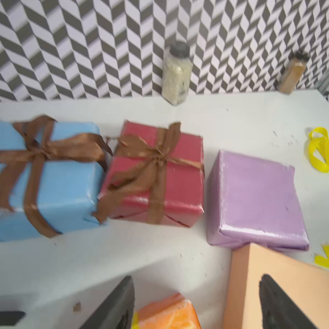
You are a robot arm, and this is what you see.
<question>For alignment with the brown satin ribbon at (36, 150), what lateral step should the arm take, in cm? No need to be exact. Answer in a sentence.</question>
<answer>The side-to-side move that centers the gripper on the brown satin ribbon at (36, 150) is 19 centimeters left.</answer>
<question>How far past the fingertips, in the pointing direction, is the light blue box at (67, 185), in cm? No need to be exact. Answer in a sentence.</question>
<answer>Looking down the gripper's axis, the fingertips are behind the light blue box at (67, 185) by 13 centimeters.</answer>
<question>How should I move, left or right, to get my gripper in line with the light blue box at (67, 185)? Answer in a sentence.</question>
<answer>For alignment with the light blue box at (67, 185), the direction of travel is left.</answer>
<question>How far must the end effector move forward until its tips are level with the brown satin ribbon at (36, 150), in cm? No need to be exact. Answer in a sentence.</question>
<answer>To be level with the brown satin ribbon at (36, 150), the gripper must still advance 16 centimeters.</answer>
